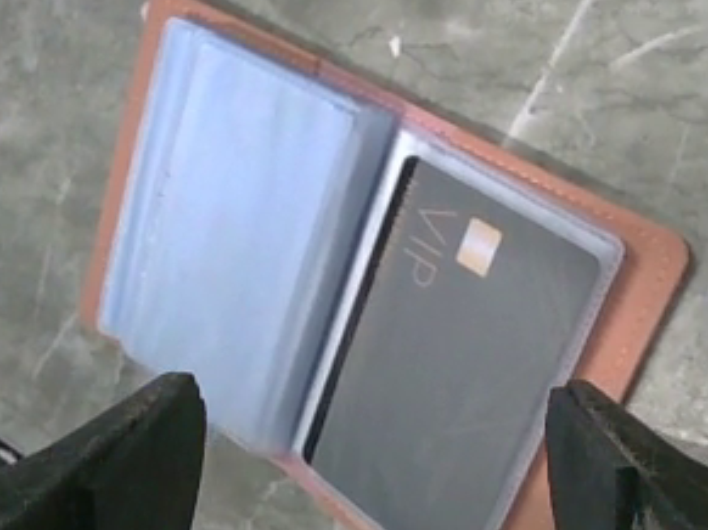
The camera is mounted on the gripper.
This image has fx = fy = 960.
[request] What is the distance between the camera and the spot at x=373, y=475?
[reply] 23.2 centimetres.
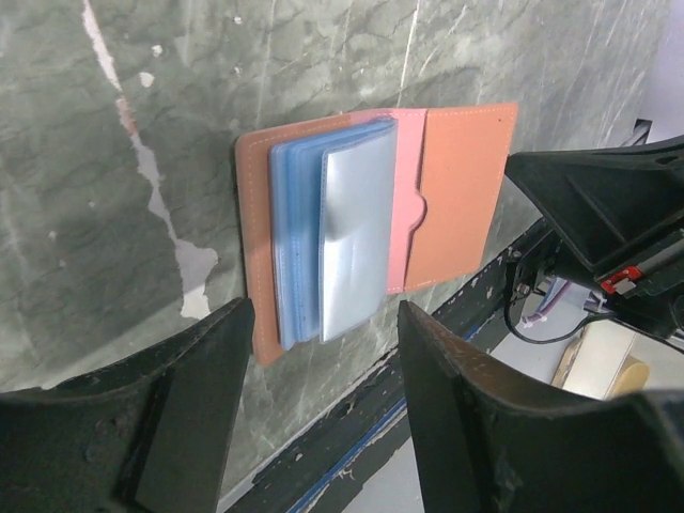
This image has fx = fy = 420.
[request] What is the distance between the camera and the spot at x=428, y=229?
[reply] 22.6 centimetres.
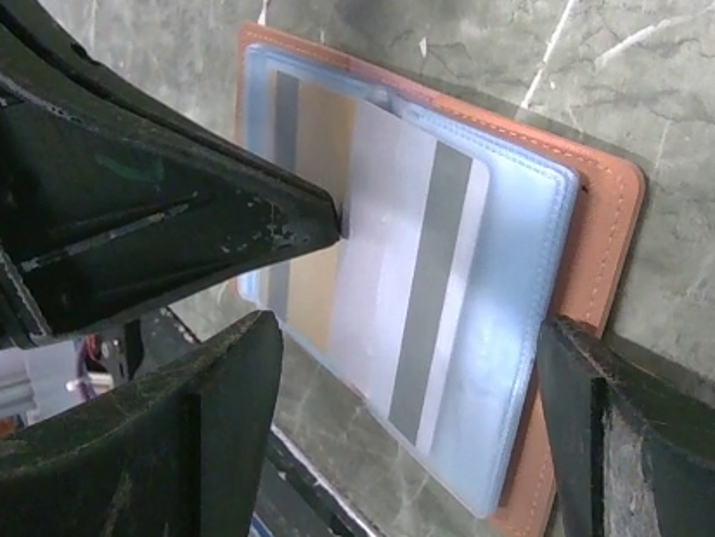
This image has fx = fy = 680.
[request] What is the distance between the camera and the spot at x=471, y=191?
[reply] 15.7 centimetres.
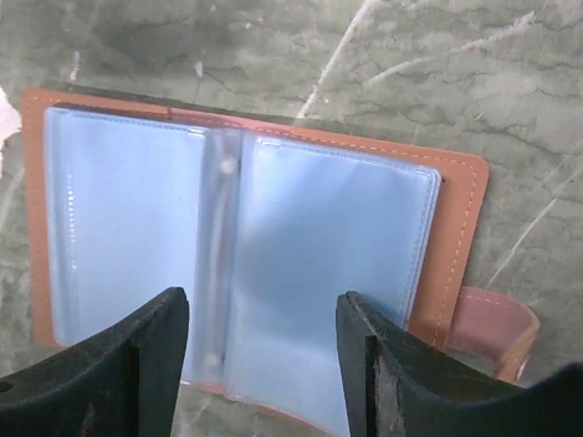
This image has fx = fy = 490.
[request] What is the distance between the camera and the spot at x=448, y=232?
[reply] 14.6 centimetres.
